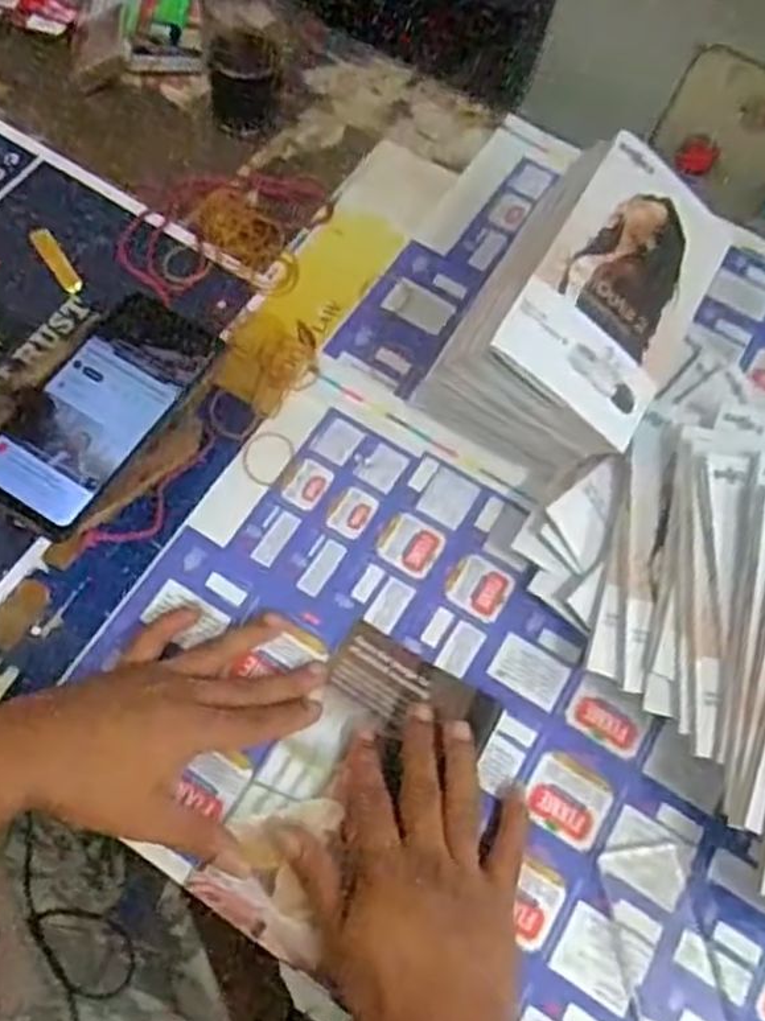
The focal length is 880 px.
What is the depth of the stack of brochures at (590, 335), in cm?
54.6
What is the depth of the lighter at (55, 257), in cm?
61.6
